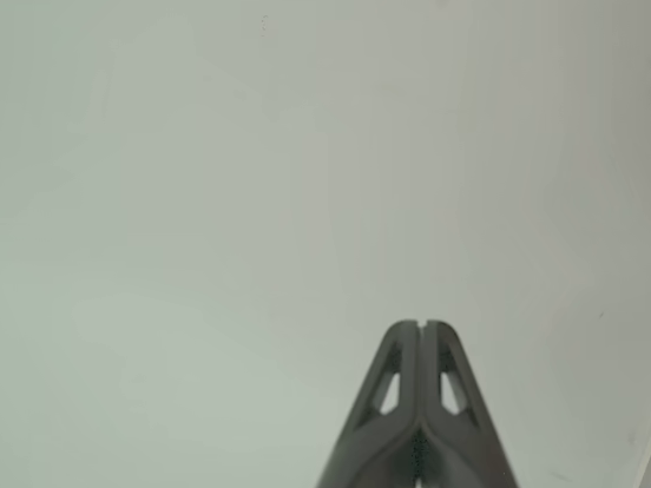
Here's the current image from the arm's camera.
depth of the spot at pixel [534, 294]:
66.4 cm
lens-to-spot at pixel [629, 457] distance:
73.8 cm
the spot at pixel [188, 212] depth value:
67.7 cm
